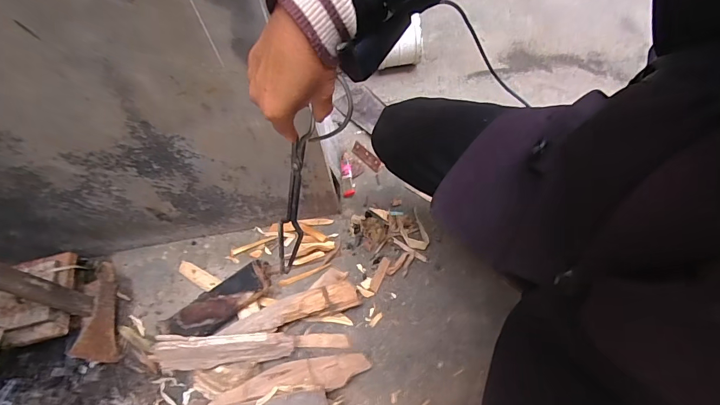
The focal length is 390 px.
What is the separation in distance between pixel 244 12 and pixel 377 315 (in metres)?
0.473

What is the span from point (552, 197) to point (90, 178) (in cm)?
56.0

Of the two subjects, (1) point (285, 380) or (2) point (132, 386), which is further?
(2) point (132, 386)

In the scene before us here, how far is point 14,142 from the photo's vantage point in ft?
1.469

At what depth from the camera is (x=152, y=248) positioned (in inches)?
27.79

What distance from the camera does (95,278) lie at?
0.684 m

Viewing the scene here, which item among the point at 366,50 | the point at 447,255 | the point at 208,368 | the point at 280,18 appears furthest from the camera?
the point at 447,255

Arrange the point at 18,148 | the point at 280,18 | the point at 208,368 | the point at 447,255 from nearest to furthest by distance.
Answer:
1. the point at 280,18
2. the point at 18,148
3. the point at 208,368
4. the point at 447,255

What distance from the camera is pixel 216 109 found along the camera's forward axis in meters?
0.449

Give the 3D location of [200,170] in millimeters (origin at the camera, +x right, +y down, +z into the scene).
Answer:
(-222, -45, 541)

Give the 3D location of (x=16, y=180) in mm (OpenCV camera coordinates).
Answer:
(-444, -28, 504)

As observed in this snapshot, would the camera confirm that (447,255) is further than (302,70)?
Yes

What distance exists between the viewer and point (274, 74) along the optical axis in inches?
11.31

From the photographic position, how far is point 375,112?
2.700ft

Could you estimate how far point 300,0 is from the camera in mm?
256

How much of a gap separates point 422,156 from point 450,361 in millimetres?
328

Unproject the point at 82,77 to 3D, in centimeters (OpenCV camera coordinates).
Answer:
(-27.6, -12.5, 38.7)

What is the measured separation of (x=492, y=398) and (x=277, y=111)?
0.926ft

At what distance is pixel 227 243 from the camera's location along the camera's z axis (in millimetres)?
703

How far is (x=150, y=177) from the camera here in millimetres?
540

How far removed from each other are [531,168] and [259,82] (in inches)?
11.16

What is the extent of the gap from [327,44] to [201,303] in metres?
0.506
